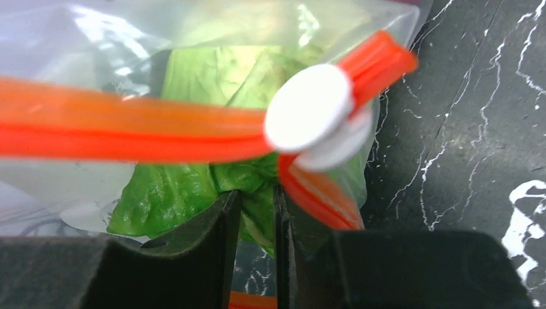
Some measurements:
Of the spot at (416,203) and the spot at (187,231), is the latter farther from the camera? True or false?
false
Compute the depth of the spot at (492,170) in camera coordinates. Answer in cm. Digits only.
18.6
Say the depth of the spot at (490,104). Answer in cm. Digits only.
18.8
Give me the range from the camera to the spot at (459,201). Answer in cm. Digits only.
19.4
